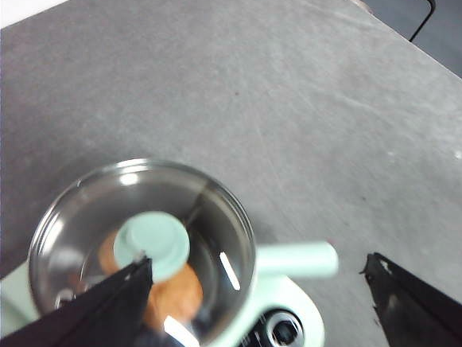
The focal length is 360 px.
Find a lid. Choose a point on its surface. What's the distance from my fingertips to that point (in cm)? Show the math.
Where the fingertips would meet: pixel (263, 266), depth ≈ 12.3 cm
Lid: pixel (67, 256), depth ≈ 25.9 cm
Forward = object depth - fingertip depth = 25.9 - 12.3 = 13.6 cm
Right of the fingertips ≈ -13.8 cm
Down from the fingertips ≈ 2.6 cm
Distance = √(forward² + right² + down²) = √(13.6² + (-13.8)² + 2.6²) = 19.5 cm
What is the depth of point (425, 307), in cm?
8.5
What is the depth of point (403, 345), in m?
0.098
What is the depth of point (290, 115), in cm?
55.0
